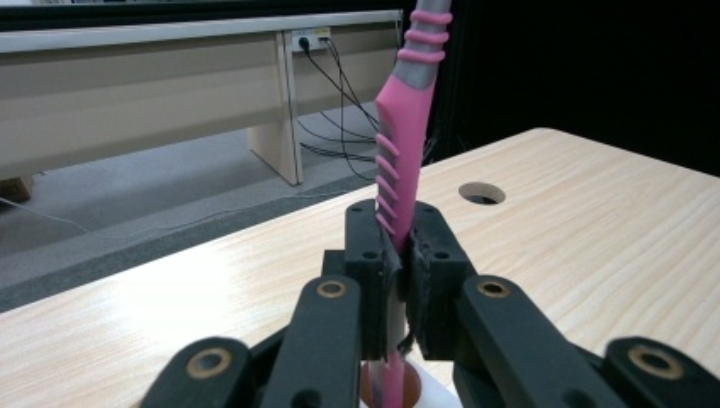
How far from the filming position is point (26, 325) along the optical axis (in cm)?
24.9

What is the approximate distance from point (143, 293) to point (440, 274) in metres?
0.27

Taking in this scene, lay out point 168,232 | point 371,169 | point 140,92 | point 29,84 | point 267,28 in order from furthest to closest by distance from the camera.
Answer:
point 371,169
point 168,232
point 267,28
point 140,92
point 29,84

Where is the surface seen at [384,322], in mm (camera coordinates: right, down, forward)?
(5, 26, 80)

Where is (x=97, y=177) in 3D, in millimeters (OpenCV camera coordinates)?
(-1300, -131, 1813)

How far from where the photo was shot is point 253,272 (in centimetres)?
29.2

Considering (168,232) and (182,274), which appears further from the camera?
(168,232)

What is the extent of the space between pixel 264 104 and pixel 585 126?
111.4 cm

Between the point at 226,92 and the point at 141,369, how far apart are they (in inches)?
51.11

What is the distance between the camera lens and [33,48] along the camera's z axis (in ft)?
3.18

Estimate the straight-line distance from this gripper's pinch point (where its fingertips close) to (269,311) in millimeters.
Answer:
176

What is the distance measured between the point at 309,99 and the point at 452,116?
0.60 metres

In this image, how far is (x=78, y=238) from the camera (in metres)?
1.39

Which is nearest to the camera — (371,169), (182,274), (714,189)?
(182,274)

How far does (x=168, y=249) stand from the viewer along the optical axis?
53.00 inches

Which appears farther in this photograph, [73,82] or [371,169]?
[371,169]

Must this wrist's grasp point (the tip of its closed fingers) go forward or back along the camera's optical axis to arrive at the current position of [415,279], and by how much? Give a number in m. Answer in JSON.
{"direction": "back", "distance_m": 0.029}

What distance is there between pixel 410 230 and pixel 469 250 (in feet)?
0.78

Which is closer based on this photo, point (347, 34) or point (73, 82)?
point (73, 82)

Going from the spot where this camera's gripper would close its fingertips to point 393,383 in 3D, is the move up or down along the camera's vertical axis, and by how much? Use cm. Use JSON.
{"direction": "down", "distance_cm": 3.5}

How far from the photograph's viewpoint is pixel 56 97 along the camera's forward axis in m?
1.08

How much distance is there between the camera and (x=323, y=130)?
2.04m

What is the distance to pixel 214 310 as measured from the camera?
0.851 feet

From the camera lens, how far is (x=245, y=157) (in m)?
2.00

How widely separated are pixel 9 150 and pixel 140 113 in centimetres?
36.1

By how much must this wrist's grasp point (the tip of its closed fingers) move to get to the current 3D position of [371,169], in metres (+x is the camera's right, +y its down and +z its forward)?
(0.046, -0.180, 1.709)

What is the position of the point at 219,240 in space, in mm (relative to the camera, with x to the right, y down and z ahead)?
(-125, 33, 329)
